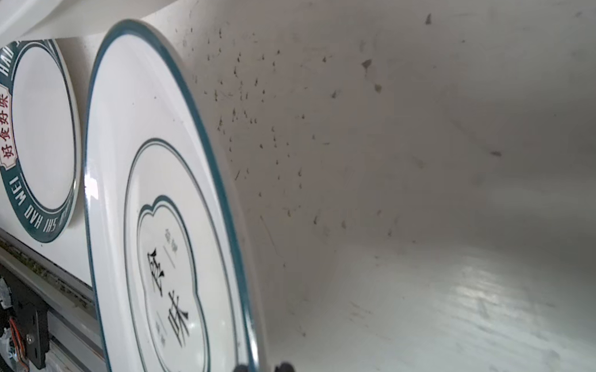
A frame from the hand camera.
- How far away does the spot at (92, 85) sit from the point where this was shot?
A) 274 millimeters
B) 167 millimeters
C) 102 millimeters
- B
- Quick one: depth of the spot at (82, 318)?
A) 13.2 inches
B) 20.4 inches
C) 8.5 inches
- A
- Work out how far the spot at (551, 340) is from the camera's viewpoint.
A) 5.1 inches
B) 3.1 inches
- A
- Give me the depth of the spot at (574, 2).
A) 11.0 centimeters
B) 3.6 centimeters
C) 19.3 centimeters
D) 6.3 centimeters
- A
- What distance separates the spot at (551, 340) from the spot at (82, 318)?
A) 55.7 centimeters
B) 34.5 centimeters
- B
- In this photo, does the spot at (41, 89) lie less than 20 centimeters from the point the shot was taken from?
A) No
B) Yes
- A
